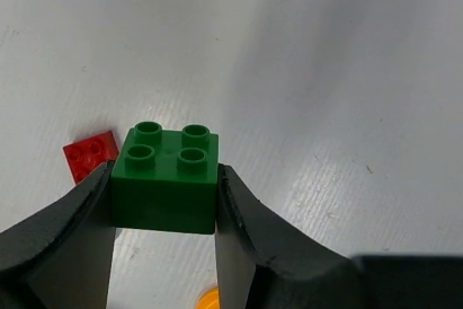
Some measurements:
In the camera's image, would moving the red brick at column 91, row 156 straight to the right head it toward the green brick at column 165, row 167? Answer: yes
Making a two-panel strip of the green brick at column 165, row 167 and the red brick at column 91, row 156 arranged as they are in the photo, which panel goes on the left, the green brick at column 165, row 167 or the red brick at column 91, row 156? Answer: the red brick
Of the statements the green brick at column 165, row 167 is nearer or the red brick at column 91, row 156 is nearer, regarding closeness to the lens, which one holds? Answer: the green brick is nearer
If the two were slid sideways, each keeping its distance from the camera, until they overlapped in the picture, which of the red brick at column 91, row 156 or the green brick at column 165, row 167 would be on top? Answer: the green brick
